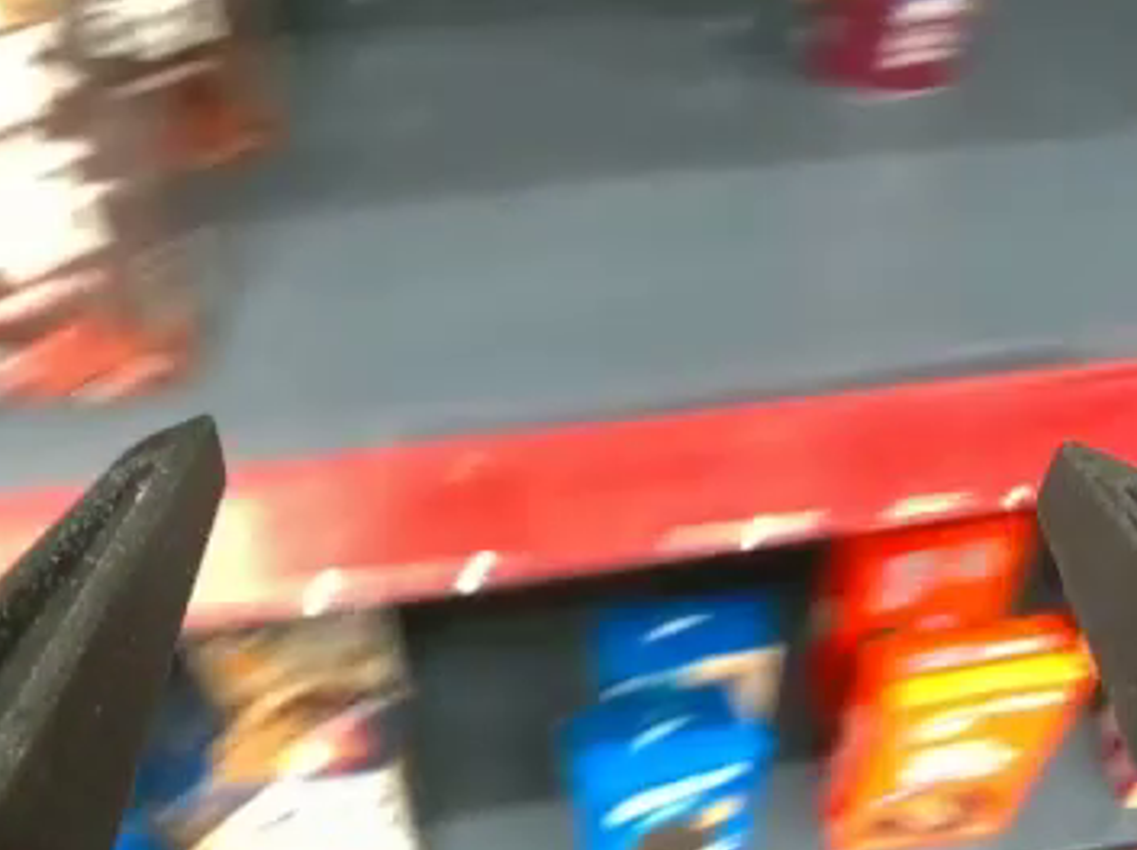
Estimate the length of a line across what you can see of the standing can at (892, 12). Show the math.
True size: about 6.2 cm
Opposite edges: (806, 12), (974, 12)
Size in pixels = 974 - 806 = 168 px
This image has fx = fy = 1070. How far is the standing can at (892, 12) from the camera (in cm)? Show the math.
Depth = focal length * true size / size in pixels = 1070 * 6.2 / 168 = 39.5 cm
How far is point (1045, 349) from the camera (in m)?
0.30
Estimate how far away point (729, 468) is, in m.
0.30
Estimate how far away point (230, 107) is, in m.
0.37
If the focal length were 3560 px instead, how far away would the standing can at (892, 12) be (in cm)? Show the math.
Depth = focal length * true size / size in pixels = 3560 * 6.2 / 168 = 131.4 cm
